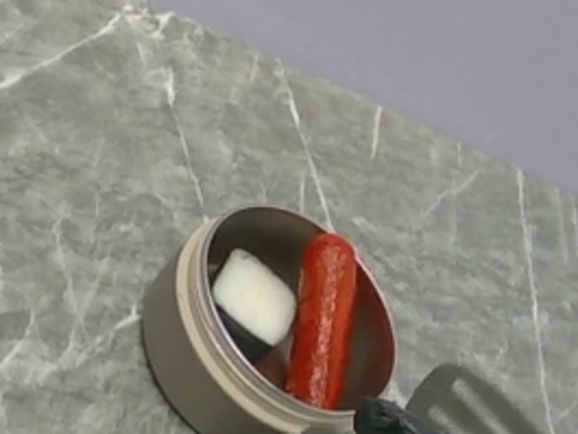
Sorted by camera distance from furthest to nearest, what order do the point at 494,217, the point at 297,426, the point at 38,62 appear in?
the point at 494,217
the point at 38,62
the point at 297,426

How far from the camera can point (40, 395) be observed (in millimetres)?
341

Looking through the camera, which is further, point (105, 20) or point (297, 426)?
point (105, 20)

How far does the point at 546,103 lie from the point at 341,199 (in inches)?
8.73

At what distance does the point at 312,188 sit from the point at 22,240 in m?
0.22

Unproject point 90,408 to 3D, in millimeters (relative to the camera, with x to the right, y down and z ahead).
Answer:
(-85, 82, 353)

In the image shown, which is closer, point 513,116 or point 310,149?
point 310,149

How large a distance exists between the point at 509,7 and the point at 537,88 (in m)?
0.08

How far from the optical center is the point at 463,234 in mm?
626

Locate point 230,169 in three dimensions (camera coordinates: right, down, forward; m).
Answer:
(-0.036, -0.028, 0.509)

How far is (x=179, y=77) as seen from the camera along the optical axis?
20.85 inches

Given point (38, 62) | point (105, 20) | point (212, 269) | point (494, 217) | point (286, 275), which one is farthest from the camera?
point (494, 217)

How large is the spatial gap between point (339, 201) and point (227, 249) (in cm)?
16.0

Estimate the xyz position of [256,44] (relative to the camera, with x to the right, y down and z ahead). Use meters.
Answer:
(-0.024, -0.116, 0.603)

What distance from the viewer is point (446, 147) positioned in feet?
2.25

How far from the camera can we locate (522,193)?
717 millimetres

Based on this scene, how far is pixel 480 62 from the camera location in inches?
25.80

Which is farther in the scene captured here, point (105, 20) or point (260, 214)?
point (105, 20)

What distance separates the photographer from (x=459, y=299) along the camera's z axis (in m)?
0.58

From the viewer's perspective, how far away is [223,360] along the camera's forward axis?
1.161ft

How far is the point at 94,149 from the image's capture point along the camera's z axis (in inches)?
17.59

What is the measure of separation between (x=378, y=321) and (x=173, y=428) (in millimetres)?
113

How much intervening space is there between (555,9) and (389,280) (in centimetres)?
22.8
